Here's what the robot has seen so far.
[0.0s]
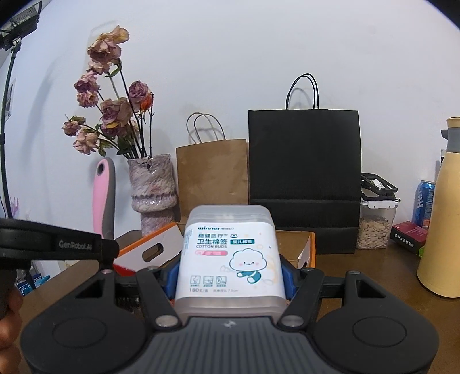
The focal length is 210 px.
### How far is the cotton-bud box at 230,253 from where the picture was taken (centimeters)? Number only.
11.1

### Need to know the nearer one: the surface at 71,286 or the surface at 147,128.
surface at 71,286

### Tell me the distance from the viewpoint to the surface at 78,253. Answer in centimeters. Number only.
10.5

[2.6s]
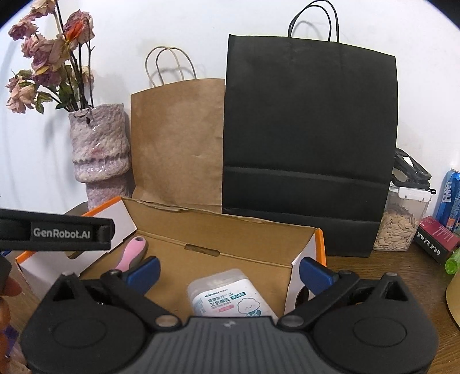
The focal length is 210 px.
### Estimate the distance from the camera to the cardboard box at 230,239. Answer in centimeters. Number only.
29.5

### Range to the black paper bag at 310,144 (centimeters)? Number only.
25.8

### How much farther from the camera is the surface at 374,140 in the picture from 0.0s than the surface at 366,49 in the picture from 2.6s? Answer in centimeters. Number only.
27.3

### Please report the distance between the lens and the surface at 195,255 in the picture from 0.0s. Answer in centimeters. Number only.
11.0

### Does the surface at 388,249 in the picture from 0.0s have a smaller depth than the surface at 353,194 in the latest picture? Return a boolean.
false

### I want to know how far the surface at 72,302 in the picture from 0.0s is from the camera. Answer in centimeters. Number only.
5.3

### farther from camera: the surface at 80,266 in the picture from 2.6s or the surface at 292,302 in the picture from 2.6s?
surface at 80,266 in the picture from 2.6s

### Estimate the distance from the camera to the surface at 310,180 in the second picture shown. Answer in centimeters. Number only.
27.6

